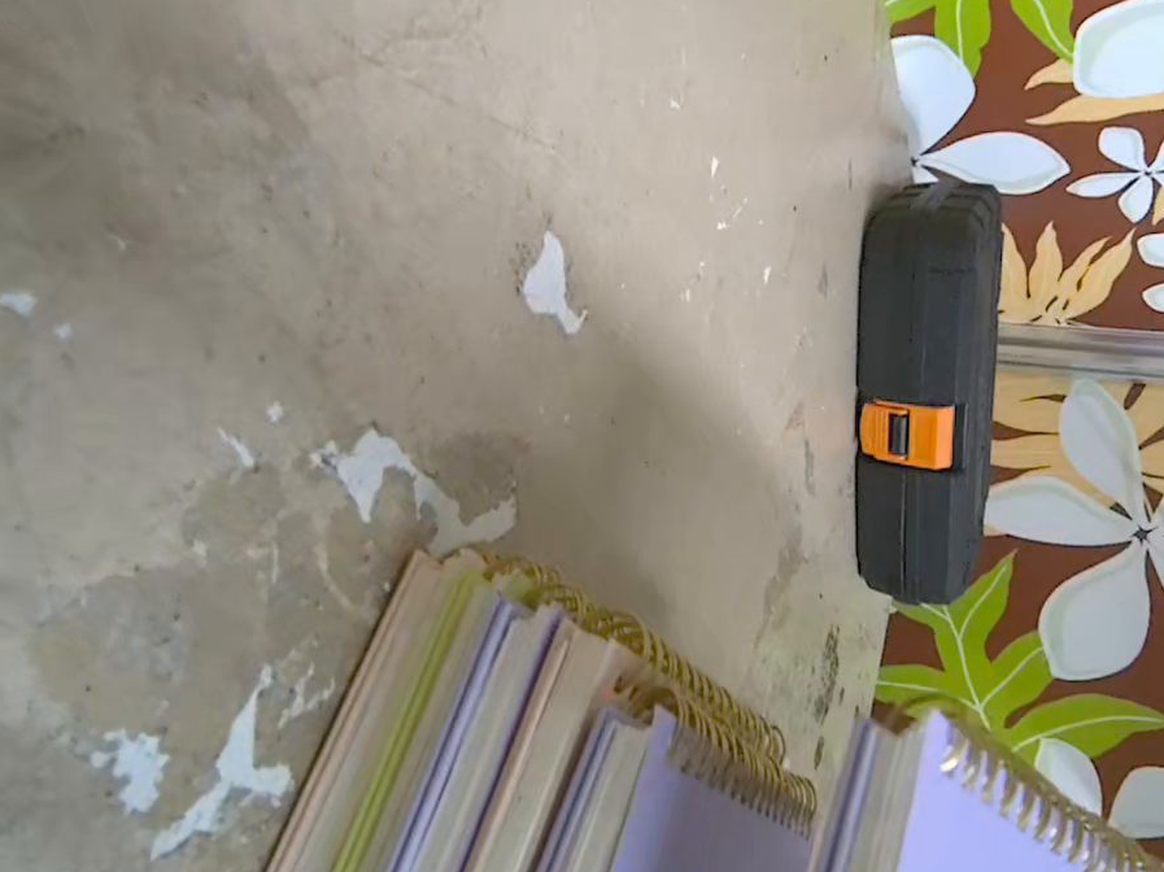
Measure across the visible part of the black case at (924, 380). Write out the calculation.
Actual size ~ 24.6 cm
Opposite edges: (914, 601), (934, 184)
Size in the image = sqrt((934 - 914)**2 + (601 - 184)**2) = 417 px
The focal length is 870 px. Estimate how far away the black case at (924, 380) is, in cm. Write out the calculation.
Depth = focal length * actual size / size in the image = 870 * 24.6 / 417 = 51.3 cm
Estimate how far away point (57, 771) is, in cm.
13.1
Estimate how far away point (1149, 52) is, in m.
0.546
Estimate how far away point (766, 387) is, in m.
0.396
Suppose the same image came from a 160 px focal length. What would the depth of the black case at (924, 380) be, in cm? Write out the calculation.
Depth = focal length * actual size / size in the image = 160 * 24.6 / 417 = 9.4 cm
